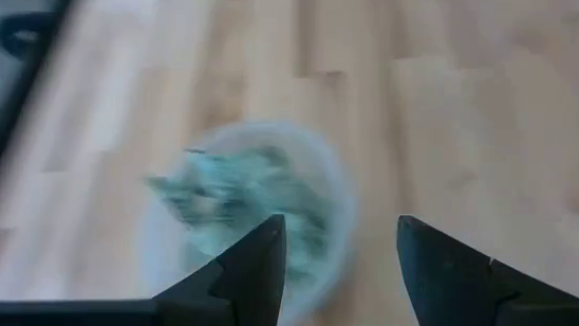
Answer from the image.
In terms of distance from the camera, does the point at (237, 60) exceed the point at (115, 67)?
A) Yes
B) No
B
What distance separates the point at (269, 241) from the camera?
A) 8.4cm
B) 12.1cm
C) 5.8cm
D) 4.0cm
A
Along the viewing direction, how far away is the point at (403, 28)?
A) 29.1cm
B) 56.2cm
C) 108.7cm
A
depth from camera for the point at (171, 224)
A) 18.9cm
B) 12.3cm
A
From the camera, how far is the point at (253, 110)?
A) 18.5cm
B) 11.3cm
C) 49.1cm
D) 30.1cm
D
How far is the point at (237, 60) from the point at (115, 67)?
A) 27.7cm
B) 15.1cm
B
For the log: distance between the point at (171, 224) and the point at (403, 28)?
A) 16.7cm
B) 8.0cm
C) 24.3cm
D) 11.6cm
C
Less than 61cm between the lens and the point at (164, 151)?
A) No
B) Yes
B
